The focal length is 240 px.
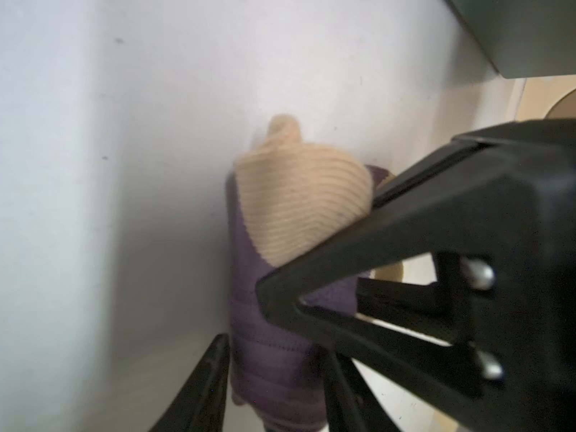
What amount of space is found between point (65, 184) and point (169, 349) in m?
0.066

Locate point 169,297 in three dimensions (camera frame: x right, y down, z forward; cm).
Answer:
(-4.4, 2.8, 8.8)

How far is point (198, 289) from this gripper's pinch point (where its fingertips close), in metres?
0.036

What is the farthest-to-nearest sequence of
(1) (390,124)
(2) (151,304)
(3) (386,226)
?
(1) (390,124) → (2) (151,304) → (3) (386,226)

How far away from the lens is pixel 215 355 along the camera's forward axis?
0.078 metres

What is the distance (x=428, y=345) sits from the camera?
74 mm

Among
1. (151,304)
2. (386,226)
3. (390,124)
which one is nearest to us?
(386,226)

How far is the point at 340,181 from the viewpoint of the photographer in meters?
0.068

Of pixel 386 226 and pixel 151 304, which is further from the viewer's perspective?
pixel 151 304

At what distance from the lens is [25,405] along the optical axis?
66 mm

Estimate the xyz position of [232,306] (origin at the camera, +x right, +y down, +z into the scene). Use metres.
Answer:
(-0.022, 0.033, 0.093)

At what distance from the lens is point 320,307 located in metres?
0.083

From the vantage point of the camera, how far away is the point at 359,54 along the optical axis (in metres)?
0.125

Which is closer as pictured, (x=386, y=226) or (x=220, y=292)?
(x=386, y=226)

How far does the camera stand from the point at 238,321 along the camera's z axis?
91mm

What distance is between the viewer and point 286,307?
81mm

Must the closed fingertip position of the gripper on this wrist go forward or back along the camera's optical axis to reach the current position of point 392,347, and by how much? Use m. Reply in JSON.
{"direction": "back", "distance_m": 0.022}

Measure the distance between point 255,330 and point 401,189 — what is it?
0.067m

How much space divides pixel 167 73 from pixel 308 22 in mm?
63

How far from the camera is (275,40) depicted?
90mm

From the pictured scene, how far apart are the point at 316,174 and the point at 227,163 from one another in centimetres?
4.0

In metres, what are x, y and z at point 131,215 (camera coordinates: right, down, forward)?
(-0.049, 0.000, 0.072)

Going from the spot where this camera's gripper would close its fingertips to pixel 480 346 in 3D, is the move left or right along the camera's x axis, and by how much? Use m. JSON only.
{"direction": "right", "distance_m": 0.052}

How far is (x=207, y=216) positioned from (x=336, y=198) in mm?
49

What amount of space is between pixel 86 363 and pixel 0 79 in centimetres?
7.6

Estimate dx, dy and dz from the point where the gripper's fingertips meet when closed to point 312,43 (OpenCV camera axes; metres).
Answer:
(0.016, -0.117, 0.007)

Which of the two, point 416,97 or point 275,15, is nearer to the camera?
point 275,15
